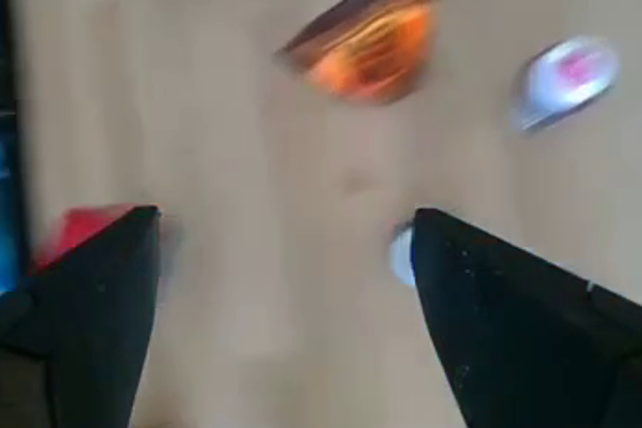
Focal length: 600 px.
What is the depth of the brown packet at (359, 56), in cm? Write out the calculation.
Real span ~ 7.2 cm
Endpoints: (318, 85), (430, 8)
Span in pixels = sqrt((430 - 318)**2 + (85 - 8)**2) = 136 px
Distance from the camera = focal length * real span / span in pixels = 600 * 7.2 / 136 = 31.8 cm
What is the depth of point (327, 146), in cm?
39.1
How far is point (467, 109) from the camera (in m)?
0.36
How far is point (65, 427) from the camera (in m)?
0.06
